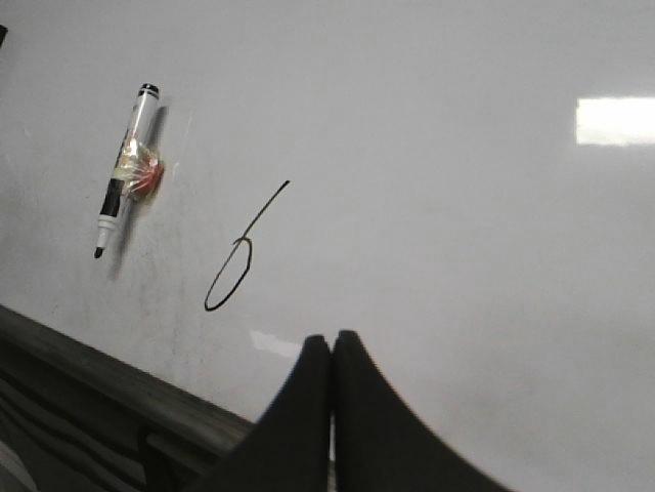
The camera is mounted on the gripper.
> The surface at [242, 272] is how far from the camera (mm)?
315mm
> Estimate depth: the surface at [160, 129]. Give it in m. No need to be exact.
0.41m
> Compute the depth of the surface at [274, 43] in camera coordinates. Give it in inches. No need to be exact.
14in
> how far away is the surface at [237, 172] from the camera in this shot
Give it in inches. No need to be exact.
14in
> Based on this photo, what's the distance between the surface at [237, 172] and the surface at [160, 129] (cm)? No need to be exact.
11cm
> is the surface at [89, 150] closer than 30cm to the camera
No
